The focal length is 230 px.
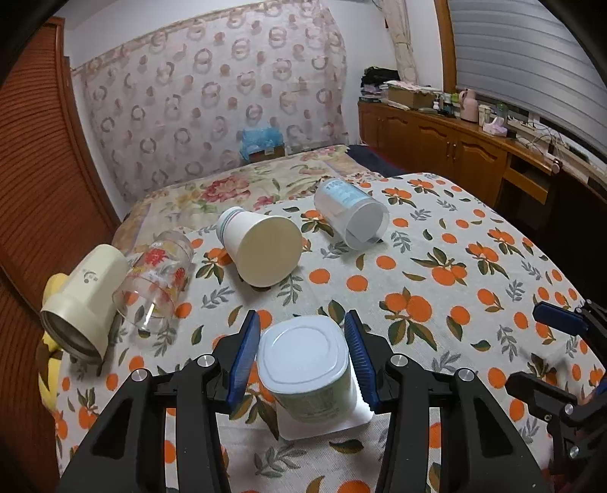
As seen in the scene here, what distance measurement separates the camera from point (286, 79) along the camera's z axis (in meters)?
1.561

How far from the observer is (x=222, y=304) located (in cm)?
22.1

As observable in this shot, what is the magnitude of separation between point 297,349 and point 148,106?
85.74 inches

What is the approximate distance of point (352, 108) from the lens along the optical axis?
6.203 feet

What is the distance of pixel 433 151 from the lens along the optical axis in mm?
1279

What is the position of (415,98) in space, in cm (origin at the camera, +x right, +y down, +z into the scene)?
(81.2, -114.1, 124.1)

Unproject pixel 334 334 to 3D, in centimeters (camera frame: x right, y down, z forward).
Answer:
(1.6, 4.0, 11.7)

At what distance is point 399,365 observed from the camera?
0.073 m

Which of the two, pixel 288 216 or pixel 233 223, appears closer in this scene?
pixel 233 223

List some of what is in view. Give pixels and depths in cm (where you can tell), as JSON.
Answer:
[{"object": "paper cup", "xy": [262, 247], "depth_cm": 20.5}, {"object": "cabinet", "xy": [458, 153], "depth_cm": 108.1}, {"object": "flowered glass", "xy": [159, 277]}, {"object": "clear plastic cup", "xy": [351, 214]}, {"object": "wooden wardrobe", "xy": [34, 182]}, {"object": "orange-print tablecloth", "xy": [436, 258], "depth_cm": 23.0}]

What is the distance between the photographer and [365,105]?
5.879 feet

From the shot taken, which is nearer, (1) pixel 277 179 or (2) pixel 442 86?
(1) pixel 277 179

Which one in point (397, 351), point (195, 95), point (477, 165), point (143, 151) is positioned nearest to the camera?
point (397, 351)

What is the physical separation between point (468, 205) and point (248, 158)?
5.612 ft

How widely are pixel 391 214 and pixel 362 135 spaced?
2.169 meters

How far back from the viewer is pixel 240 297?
0.740ft

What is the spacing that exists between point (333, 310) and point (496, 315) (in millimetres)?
165

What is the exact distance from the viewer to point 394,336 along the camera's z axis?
17.4 centimetres
